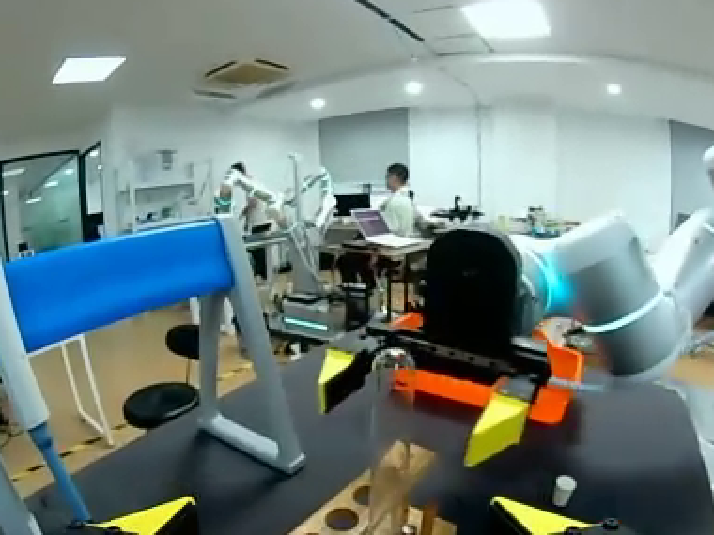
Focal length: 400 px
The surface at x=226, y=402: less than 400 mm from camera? no
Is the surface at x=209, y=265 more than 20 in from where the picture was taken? no
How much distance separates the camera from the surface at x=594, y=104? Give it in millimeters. 4093 mm
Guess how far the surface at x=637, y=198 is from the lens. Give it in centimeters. 410.4 cm
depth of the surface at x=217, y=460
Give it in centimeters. 39.9 cm
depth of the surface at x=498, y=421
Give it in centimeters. 17.1 cm
